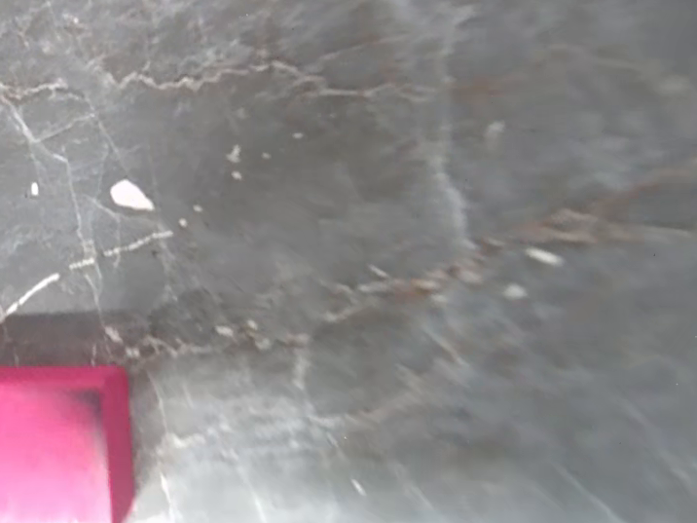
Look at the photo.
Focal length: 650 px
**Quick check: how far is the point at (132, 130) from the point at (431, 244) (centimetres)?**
6.0

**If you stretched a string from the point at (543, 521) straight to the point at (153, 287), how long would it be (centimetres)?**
8.1

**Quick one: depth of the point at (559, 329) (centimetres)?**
13.2

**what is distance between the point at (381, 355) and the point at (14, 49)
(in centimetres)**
9.4

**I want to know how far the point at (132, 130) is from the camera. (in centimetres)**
12.6

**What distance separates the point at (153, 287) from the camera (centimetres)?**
12.9

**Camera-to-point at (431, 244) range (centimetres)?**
13.0

